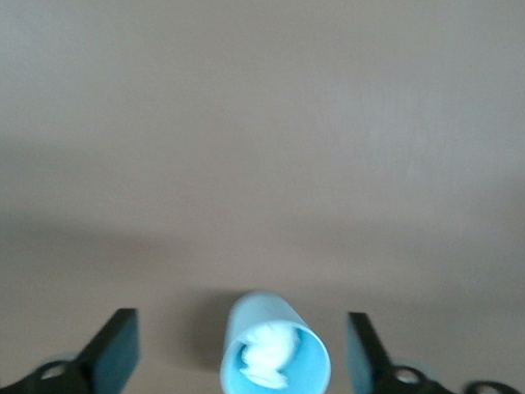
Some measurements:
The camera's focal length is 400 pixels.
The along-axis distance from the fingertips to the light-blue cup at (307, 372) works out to 5.1 inches.
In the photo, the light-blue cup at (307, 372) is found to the right of the gripper.
